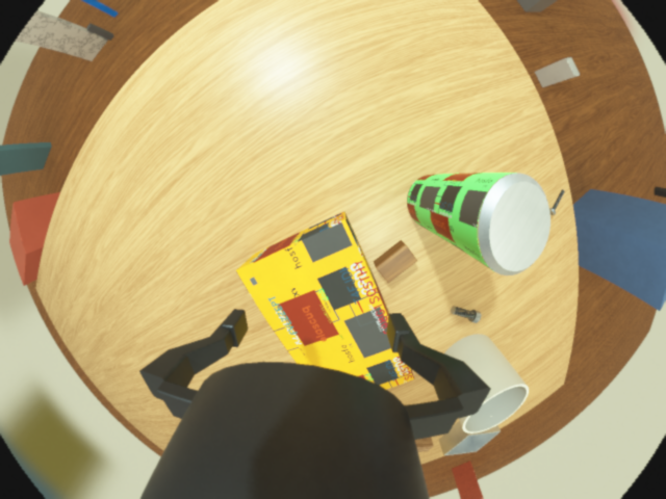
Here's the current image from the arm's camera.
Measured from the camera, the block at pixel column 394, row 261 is 215 mm away.
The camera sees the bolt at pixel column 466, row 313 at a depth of 239 mm.
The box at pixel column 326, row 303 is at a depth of 194 mm.
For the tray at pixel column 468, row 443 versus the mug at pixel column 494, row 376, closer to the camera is the mug.
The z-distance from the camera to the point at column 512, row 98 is 177 mm.
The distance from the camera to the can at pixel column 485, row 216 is 90 mm.
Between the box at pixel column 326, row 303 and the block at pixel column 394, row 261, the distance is 75 mm.
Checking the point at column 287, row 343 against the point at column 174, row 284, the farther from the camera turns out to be the point at column 174, row 284.
